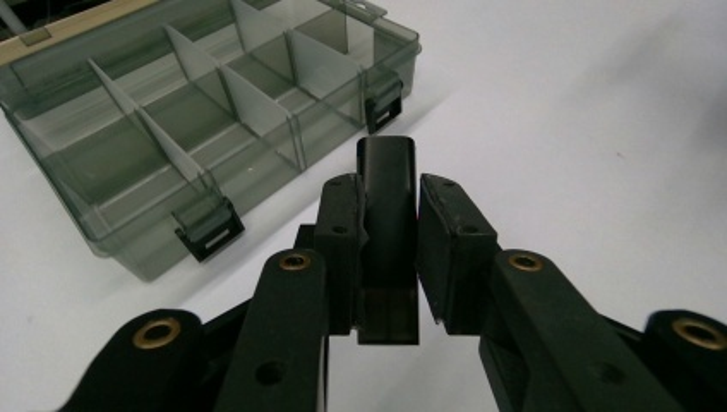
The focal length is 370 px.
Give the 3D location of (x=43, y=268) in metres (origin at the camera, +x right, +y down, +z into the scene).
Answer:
(-0.154, 0.031, 0.179)

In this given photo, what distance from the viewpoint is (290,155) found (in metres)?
0.191

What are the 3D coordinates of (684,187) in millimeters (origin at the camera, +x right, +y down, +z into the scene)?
(174, -9, 198)

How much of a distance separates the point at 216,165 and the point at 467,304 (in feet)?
0.403

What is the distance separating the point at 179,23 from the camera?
0.772ft

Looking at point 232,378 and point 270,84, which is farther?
point 270,84

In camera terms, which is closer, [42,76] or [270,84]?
[270,84]

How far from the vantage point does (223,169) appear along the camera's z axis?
0.163 metres

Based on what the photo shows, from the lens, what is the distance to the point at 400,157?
10.1 centimetres

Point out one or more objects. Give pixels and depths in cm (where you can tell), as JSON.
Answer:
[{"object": "small black block", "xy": [388, 225], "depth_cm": 9.3}, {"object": "clear compartment box", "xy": [201, 121]}]

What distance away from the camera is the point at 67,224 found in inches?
7.65

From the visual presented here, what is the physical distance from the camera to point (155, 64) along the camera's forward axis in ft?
0.790

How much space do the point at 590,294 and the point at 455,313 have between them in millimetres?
119

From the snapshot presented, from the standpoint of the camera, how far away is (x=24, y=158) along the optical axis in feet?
0.736

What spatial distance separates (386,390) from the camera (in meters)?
0.143

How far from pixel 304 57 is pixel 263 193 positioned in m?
0.091

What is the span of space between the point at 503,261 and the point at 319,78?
187 millimetres

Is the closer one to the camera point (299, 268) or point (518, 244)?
point (299, 268)
